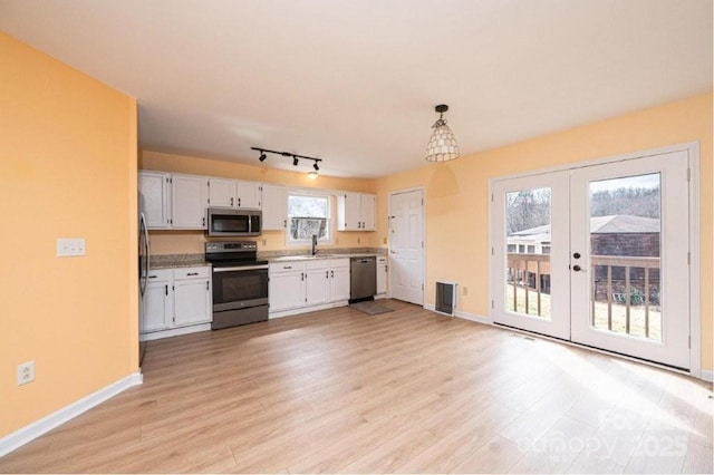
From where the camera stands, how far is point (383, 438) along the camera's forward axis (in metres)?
1.85

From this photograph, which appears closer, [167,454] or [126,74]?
[167,454]

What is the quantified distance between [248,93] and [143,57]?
0.75m

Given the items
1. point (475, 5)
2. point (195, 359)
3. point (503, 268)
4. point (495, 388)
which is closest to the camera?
point (475, 5)

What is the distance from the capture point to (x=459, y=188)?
459 cm

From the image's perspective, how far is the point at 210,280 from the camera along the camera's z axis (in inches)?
159

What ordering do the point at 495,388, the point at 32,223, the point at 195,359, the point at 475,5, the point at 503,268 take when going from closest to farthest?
1. the point at 475,5
2. the point at 32,223
3. the point at 495,388
4. the point at 195,359
5. the point at 503,268

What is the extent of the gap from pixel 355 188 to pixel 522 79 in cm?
424

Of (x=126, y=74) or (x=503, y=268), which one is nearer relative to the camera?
(x=126, y=74)

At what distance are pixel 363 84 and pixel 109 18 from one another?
164 cm

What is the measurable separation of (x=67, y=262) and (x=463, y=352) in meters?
3.62

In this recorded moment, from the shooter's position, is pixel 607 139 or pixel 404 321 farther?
pixel 404 321

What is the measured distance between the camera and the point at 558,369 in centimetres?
279

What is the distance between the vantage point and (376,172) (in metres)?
5.66

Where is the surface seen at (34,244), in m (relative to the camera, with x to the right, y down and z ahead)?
(-2.15, 0.05, 1.93)

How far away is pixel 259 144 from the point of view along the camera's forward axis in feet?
12.8

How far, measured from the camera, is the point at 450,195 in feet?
15.5

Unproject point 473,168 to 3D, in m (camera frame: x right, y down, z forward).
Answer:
(1.75, -1.03, 4.37)

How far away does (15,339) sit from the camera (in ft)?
6.05

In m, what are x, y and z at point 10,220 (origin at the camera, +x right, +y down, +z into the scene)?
(-2.17, -0.11, 1.82)

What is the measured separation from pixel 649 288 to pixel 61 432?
5043 mm

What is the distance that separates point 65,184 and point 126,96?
0.96m

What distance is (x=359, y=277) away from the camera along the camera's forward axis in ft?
18.2
